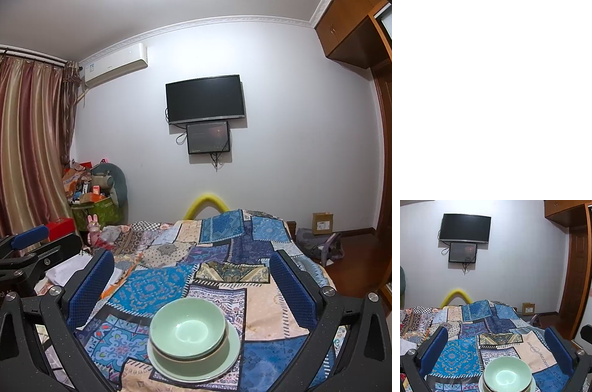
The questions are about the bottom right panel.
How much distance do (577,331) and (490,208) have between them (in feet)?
7.43

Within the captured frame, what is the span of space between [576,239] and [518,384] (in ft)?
8.49

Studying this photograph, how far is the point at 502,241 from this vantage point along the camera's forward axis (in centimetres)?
170.5

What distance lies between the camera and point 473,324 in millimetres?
891

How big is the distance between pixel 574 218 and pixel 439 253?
2355 mm

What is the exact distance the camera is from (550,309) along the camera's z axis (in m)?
2.40

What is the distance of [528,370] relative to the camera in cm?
30.6

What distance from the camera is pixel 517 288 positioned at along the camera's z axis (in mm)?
1999

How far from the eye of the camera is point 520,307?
2139 mm

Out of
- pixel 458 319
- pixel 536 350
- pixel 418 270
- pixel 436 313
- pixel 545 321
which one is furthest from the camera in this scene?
pixel 545 321

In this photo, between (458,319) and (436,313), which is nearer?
(458,319)

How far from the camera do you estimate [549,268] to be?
209.3cm

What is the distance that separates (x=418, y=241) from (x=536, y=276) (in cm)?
212.2

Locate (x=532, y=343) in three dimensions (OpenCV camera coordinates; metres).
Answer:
(0.202, 0.263, 0.584)

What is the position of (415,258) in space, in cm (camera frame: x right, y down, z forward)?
(-121.8, -56.6, 139.3)

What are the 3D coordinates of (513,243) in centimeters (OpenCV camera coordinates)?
(29.2, -85.8, 176.2)

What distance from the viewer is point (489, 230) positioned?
1534mm

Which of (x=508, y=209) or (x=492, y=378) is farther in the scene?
(x=508, y=209)

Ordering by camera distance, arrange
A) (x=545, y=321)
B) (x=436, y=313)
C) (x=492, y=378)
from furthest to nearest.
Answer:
(x=545, y=321)
(x=436, y=313)
(x=492, y=378)

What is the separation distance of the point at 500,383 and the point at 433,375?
24.8cm

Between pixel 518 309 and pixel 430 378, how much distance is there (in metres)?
1.95

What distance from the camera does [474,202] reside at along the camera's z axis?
1.39m

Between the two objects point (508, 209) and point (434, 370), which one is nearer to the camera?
point (434, 370)
